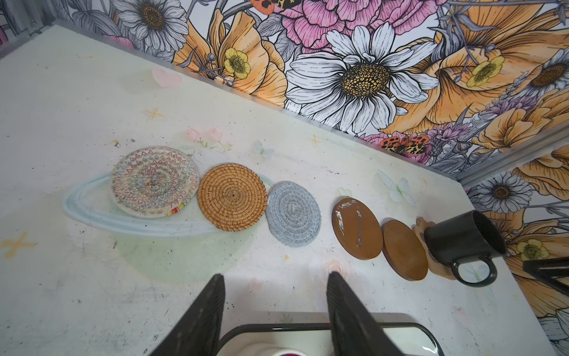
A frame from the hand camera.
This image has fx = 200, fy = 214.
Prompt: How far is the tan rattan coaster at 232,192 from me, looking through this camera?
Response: about 31.5 cm

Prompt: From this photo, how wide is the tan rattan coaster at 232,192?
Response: about 10.6 cm

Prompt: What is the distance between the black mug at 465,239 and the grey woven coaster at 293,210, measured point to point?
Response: about 33.5 cm

